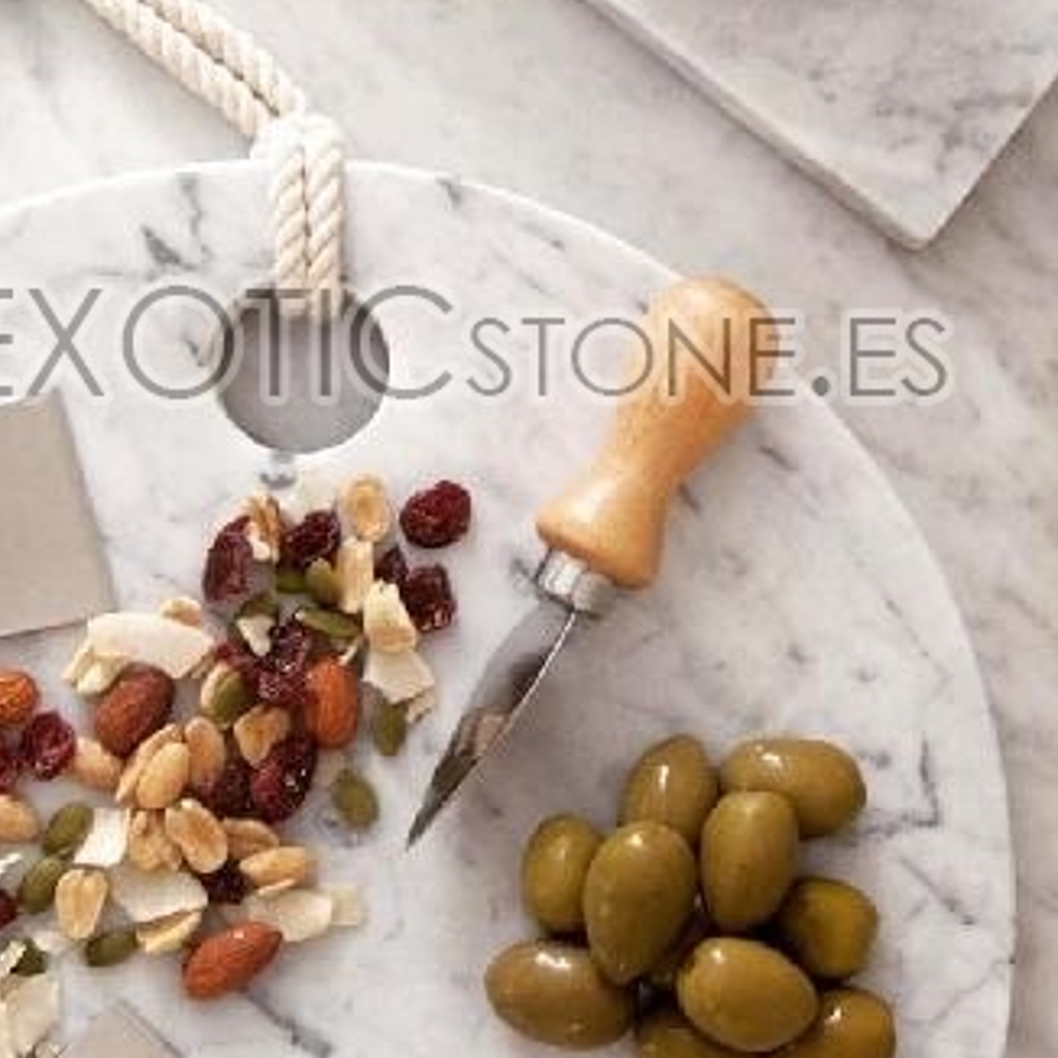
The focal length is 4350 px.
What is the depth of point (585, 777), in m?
0.868
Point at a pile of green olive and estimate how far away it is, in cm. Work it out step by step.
Pixel: (705, 926)
Opposite edges: (494, 955), (874, 916)
Apparent size = √((874 − 494)² + (955 − 916)²) = 382 px
True size ≈ 7.4 cm
Distance from the camera = focal length × true size ÷ apparent size = 4350 × 7.4 ÷ 382 = 84.3 cm
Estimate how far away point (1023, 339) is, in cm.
90.5
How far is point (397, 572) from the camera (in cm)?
86.3
